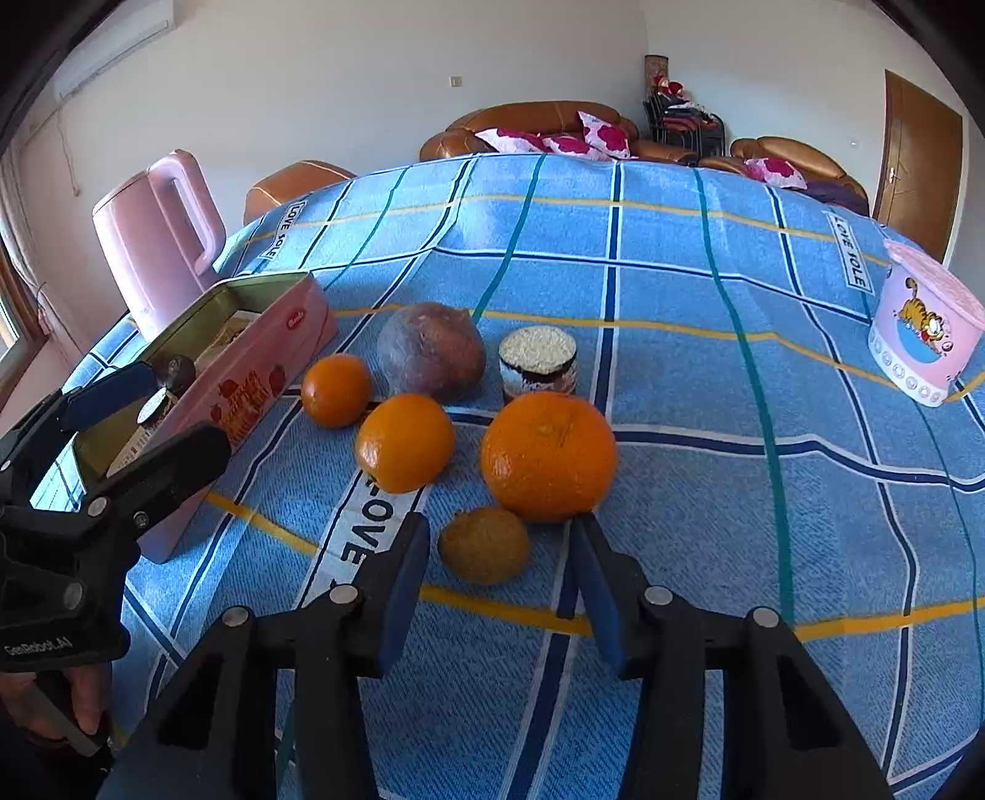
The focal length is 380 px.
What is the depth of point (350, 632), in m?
0.065
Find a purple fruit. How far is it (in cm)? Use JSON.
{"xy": [431, 351], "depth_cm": 14.7}
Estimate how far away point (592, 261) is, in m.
0.250
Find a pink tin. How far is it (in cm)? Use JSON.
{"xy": [259, 364], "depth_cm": 18.2}
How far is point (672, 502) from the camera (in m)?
0.126
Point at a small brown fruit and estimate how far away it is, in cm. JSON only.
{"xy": [485, 545], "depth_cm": 10.6}
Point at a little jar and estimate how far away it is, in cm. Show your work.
Location: (539, 364)
Edges: (499, 367), (576, 355)
Size in pixels = √((576 - 499)² + (367 - 355)²) = 78 px
True size ≈ 3.1 cm
Distance = focal length × true size / size in pixels = 380 × 3.1 / 78 = 15.1 cm
